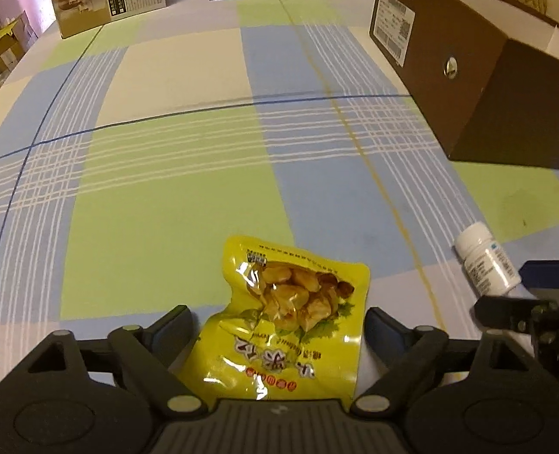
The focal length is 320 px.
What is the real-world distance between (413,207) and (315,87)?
15.1 centimetres

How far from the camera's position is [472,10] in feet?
0.533

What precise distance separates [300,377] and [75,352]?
0.094 metres

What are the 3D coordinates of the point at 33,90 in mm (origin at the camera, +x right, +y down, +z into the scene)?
(-307, -173, 288)

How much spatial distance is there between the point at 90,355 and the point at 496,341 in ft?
0.417

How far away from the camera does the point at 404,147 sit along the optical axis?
244 millimetres

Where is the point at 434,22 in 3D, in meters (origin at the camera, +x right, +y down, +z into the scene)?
(0.134, -0.179, 0.214)

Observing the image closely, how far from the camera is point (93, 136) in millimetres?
239

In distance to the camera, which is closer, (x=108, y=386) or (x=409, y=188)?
(x=108, y=386)

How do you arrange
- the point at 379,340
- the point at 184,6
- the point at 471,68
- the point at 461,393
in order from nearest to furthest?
the point at 461,393 → the point at 379,340 → the point at 471,68 → the point at 184,6

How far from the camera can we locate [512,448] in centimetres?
3.7

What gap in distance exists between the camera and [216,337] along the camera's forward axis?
13.8 cm

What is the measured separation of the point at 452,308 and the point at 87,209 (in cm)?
24.7

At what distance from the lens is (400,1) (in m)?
0.261

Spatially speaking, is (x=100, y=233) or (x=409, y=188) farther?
(x=409, y=188)

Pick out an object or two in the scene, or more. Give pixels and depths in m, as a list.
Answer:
- bottle (486,261): 0.161 m
- yellow snack packet (288,326): 0.142 m
- checked tablecloth (168,184): 0.212 m
- brown box (482,88): 0.179 m

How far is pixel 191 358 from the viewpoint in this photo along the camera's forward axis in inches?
5.26

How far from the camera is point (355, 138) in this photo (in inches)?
9.69
